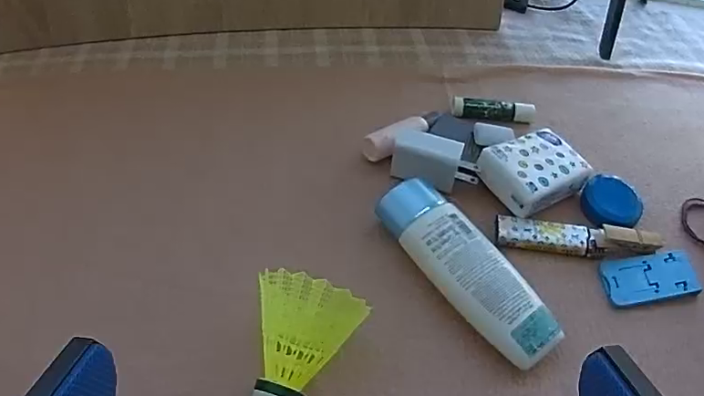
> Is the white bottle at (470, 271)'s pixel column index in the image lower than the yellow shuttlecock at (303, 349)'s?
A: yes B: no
B
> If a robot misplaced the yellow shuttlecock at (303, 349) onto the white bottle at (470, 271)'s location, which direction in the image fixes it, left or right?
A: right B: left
B
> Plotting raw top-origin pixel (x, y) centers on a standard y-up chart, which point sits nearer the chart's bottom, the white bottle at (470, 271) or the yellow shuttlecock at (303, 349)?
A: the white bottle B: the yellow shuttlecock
A
